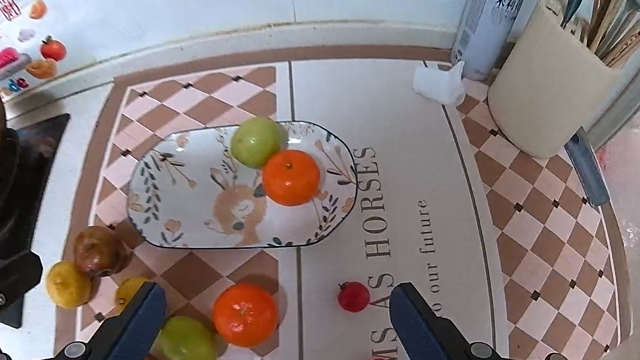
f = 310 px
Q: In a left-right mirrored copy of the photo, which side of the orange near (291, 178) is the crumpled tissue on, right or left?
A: left
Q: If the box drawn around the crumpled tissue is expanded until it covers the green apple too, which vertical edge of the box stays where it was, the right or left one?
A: right
